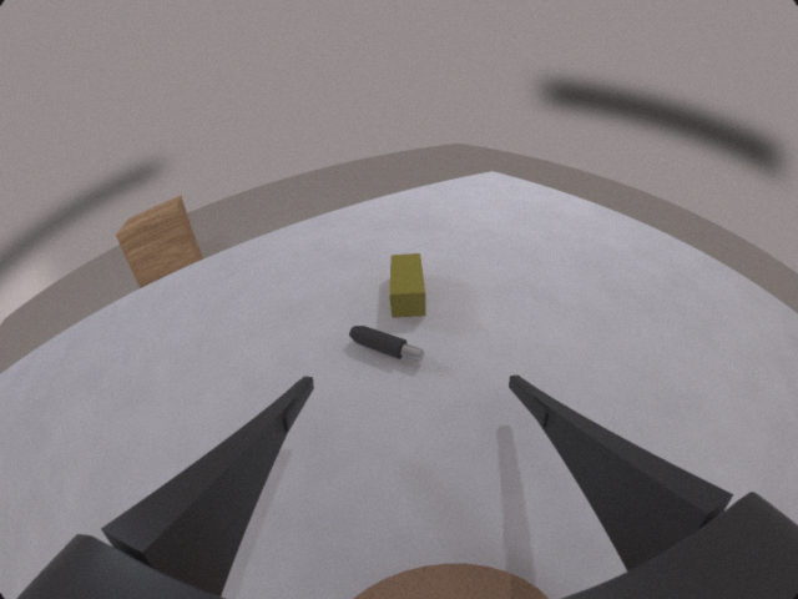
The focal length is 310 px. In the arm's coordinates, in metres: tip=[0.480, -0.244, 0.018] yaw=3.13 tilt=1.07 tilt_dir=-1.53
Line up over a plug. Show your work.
Plug: pixel (385, 343)
Going straight down, the gripper lands at: (414, 409)
Error right in the image: about -0.016 m
Error up in the image: about 0.042 m
Image right, in the arm's axes = (cos(yaw), sin(yaw)) = (cos(3.13), sin(3.13)) = (-1.000, 0.012)
Image up, in the arm's axes = (-sin(yaw), cos(yaw)) = (-0.012, -1.000)
Move = error right * image right + error up * image up = -0.016 * (-1.000, 0.012) + 0.042 * (-0.012, -1.000) = (0.015, -0.042) m
Goal = tip + move = (0.480, -0.244) + (0.015, -0.042) = (0.495, -0.286) m
Length of the move = sqrt(0.015^2 + (-0.042)^2) = 0.045 m
Lined up already (within 0.02 m)? 0.045 >= 0.02, so no
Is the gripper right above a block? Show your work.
Block: pixel (407, 286)
Going straight down, the gripper lands at: (414, 409)
Error right in the image: about -0.001 m
Error up in the image: about 0.089 m
Image right, in the arm's axes = (cos(yaw), sin(yaw)) = (cos(3.13), sin(3.13)) = (-1.000, 0.012)
Image up, in the arm's axes = (-sin(yaw), cos(yaw)) = (-0.012, -1.000)
Move = error right * image right + error up * image up = -0.001 * (-1.000, 0.012) + 0.089 * (-0.012, -1.000) = (0.000, -0.089) m
Goal = tip + move = (0.480, -0.244) + (0.000, -0.089) = (0.480, -0.333) m
Length of the move = sqrt(0.000^2 + (-0.089)^2) = 0.089 m
Lined up (within 0.02 m)? 0.089 >= 0.02, so no
